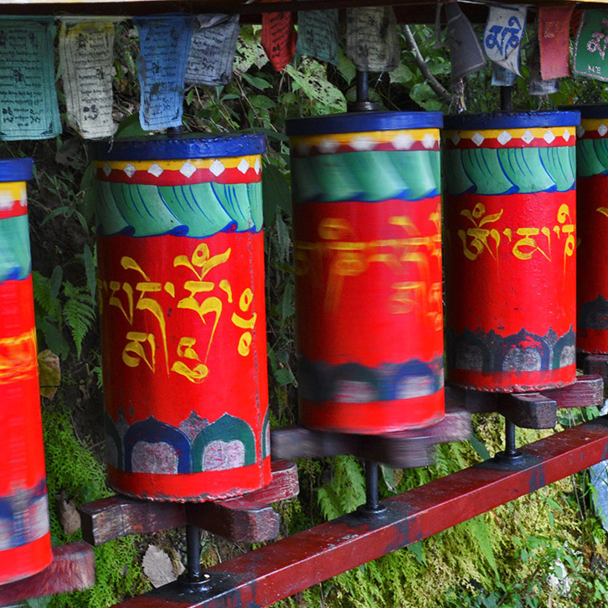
The wooden support block at (201, 513) sits two hundred twenty-nine centimetres from the camera.
